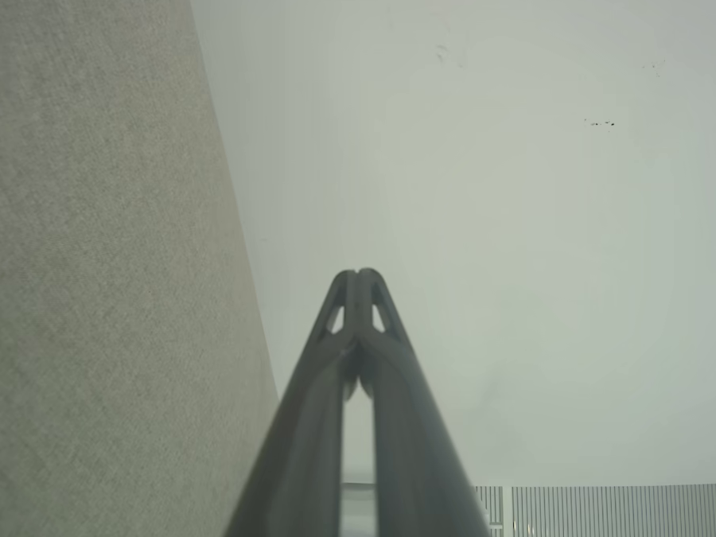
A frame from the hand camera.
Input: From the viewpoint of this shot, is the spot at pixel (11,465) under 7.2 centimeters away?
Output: nope
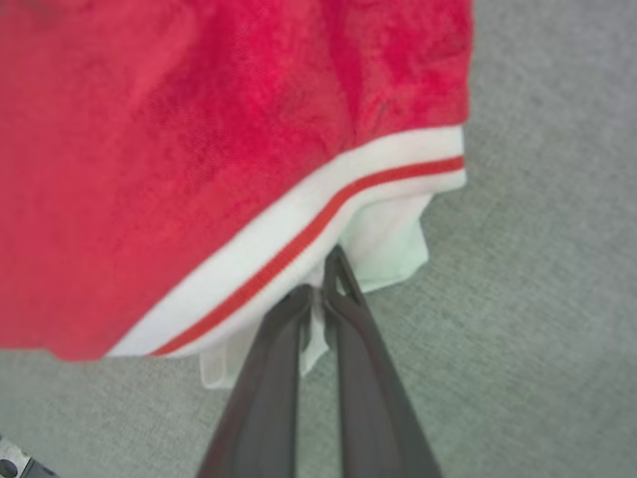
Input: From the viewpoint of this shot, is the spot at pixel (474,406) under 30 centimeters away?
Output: yep
